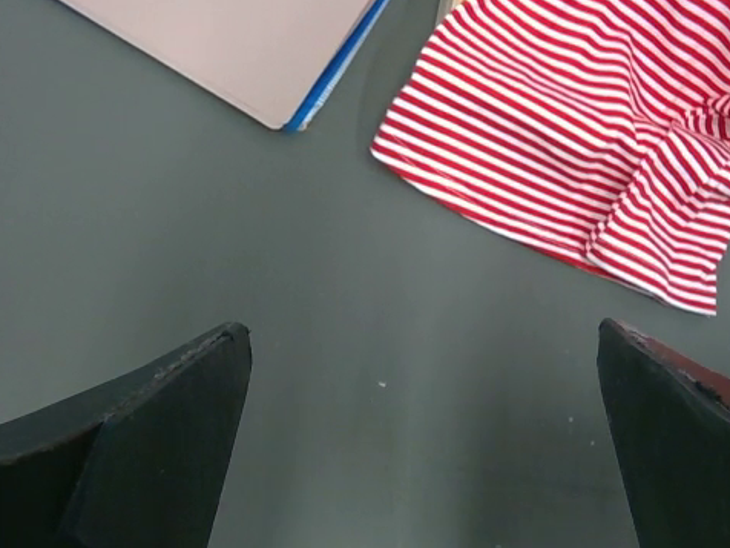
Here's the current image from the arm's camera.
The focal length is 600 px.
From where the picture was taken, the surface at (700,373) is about 101 millimeters away.
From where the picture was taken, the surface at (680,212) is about 421 millimeters away.
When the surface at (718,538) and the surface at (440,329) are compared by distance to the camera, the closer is the surface at (718,538).
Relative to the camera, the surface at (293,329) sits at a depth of 368 millimeters.
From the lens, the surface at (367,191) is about 401 millimeters away.
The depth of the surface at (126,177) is 371 millimeters.
